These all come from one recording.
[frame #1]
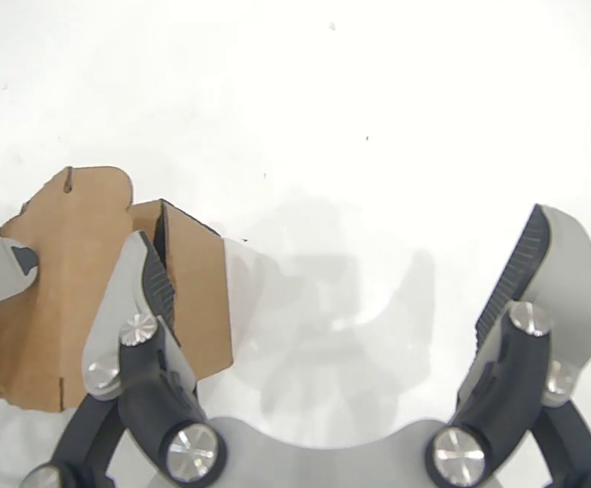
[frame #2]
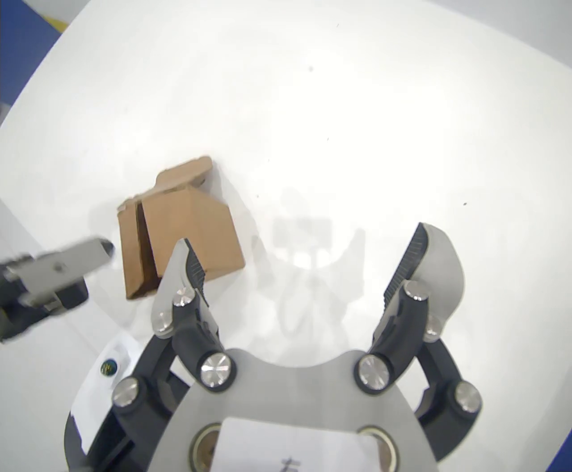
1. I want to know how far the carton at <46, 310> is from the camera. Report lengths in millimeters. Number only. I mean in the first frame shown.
134
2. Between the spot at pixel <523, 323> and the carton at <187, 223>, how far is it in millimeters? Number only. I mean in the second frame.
340
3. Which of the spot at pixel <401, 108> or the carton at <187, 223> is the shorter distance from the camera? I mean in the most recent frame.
carton at <187, 223>
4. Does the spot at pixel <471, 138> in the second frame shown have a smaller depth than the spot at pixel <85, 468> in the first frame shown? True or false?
false
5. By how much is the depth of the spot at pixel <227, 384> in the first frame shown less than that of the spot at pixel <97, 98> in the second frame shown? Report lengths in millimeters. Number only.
95
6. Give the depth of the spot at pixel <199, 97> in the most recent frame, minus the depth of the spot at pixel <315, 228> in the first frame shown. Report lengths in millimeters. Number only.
54
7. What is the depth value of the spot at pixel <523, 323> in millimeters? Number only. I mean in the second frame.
204
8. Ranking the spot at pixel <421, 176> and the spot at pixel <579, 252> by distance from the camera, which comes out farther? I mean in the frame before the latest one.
spot at pixel <421, 176>
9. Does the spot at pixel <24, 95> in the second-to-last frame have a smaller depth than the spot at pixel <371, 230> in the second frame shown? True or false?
false
